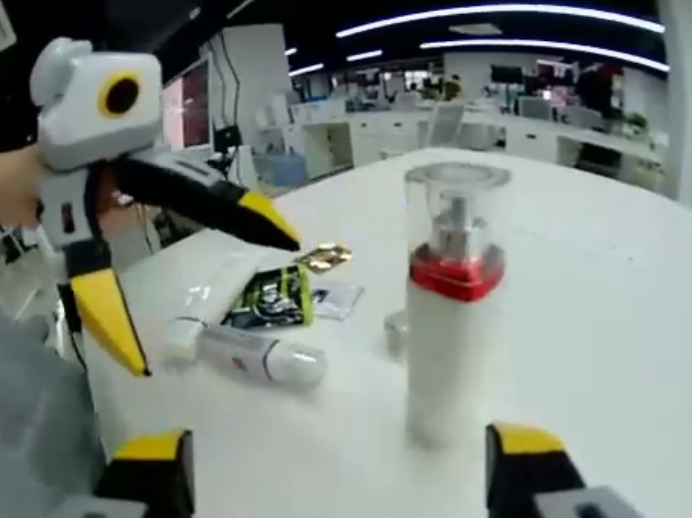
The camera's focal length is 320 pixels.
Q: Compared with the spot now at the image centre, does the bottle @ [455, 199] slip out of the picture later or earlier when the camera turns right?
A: Later
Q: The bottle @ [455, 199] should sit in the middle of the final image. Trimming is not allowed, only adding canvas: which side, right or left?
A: Right
